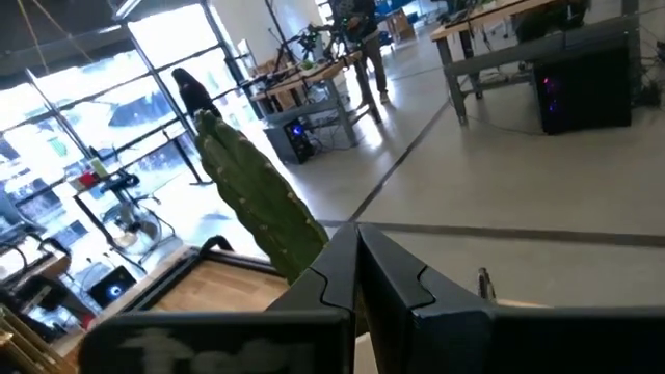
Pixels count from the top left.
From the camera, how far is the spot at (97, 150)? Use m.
About 4.20 m from the camera.

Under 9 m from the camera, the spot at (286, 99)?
Yep

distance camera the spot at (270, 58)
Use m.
4.71 m, roughly.

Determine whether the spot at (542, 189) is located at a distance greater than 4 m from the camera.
Nope

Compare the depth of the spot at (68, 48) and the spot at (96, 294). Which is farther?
It's the spot at (68, 48).

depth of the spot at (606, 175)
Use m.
The spot at (606, 175) sits about 1.76 m away.

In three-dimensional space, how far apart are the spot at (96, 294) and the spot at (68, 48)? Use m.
Roughly 3.52 m.

